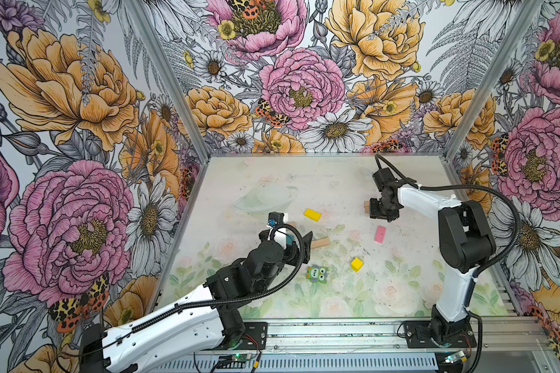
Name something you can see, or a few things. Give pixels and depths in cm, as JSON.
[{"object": "aluminium rail", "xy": [284, 335], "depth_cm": 76.9}, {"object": "yellow cube block", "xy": [357, 264], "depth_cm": 87.6}, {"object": "green owl toy", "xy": [315, 273], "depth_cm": 86.0}, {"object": "pink rectangular block", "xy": [379, 235], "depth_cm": 96.4}, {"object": "yellow rectangular block", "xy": [309, 213], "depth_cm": 102.7}]
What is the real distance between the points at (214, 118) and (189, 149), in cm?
17.9
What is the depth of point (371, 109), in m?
1.09
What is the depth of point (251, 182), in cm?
113.4
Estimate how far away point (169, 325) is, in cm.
46.5
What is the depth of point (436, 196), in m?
0.62
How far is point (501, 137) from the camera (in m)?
0.93
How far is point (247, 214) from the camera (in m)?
1.03
